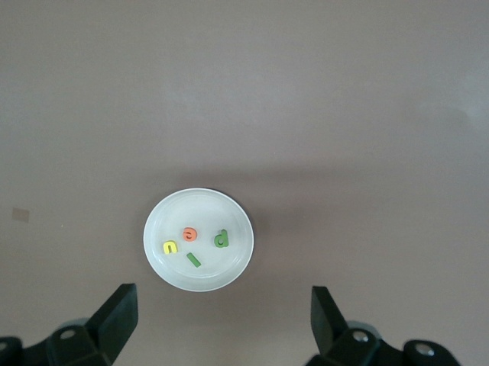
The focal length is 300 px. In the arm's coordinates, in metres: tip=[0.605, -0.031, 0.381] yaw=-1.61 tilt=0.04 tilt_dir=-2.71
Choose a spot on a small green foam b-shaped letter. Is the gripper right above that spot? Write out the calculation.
Small green foam b-shaped letter: pixel (221, 242)
Where the gripper would land: (234, 185)
Error right in the image ~ -0.025 m
Error up in the image ~ -0.105 m
Image right, in the arm's axes = (cos(yaw), sin(yaw)) = (cos(-1.61), sin(-1.61)) = (-0.039, -0.999)
Image up, in the arm's axes = (-sin(yaw), cos(yaw)) = (0.999, -0.039)
Move = error right * image right + error up * image up = -0.025 * (-0.039, -0.999) + (-0.105) * (0.999, -0.039) = (-0.104, 0.029) m
New position = tip + move = (0.605, -0.031) + (-0.104, 0.029) = (0.501, -0.002) m
Distance to move = sqrt((-0.104)**2 + 0.029**2) = 0.108 m
Lined up (within 0.02 m)? 0.108 >= 0.02, so no
